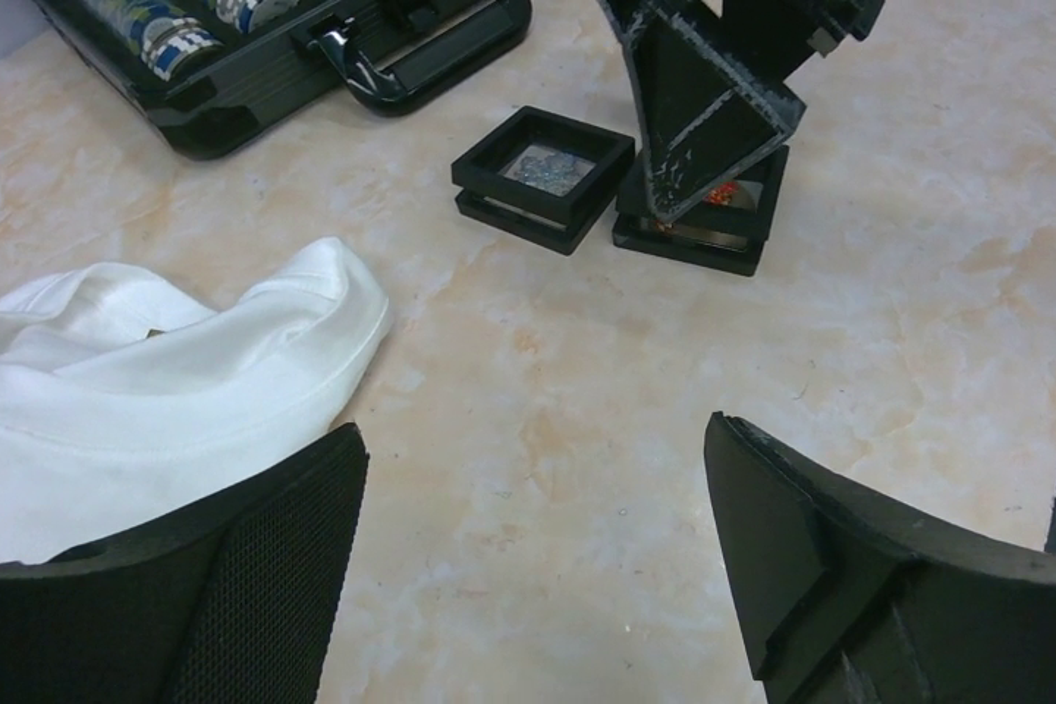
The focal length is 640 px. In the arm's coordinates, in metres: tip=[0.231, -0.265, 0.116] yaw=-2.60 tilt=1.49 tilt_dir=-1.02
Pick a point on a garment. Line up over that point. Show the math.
Garment: at (106, 396)
Spot straight below the gripper: (578, 564)
Offset right in the image ~ -0.171 m
Offset up in the image ~ 0.051 m
Image right, in the arm's axes = (cos(yaw), sin(yaw)) = (cos(-2.60), sin(-2.60)) = (-0.857, -0.516)
Image up, in the arm's axes = (-sin(yaw), cos(yaw)) = (0.516, -0.857)
Move = offset right * image right + offset up * image up = -0.171 * (-0.857, -0.516) + 0.051 * (0.516, -0.857) = (0.173, 0.045) m
New position = tip + move = (0.231, -0.265) + (0.173, 0.045) = (0.404, -0.220) m
Length of the move = sqrt(0.173**2 + 0.045**2) = 0.179 m
Lined up to begin with (within 0.02 m)? 0.179 >= 0.02, so no
